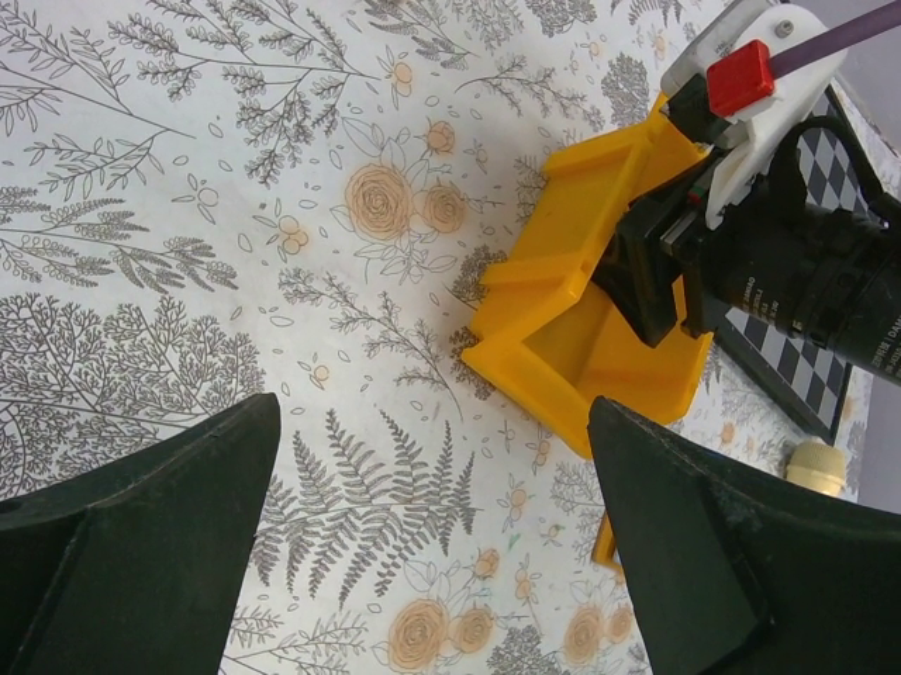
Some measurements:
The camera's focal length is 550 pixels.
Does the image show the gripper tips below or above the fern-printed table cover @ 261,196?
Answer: Below
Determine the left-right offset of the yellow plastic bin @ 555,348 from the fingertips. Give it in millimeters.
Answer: Right 76 millimeters
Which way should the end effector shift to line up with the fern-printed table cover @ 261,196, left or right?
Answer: Left
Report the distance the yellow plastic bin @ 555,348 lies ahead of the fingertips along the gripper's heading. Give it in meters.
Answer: 0.144 meters
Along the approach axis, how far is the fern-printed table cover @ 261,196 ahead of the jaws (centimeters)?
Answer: 13.0 centimeters
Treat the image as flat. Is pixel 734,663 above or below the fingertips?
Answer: Below
